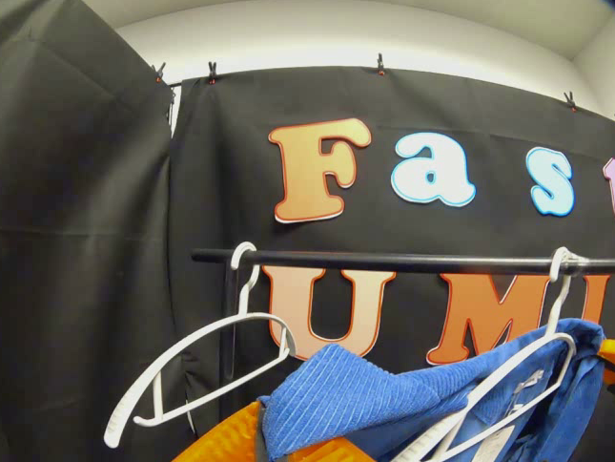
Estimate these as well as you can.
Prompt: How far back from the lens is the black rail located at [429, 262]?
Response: Approximately 27.3 cm.

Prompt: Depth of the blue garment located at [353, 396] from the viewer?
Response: Approximately 11.1 cm.

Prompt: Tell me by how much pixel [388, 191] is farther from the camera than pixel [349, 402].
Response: Approximately 70.2 cm.

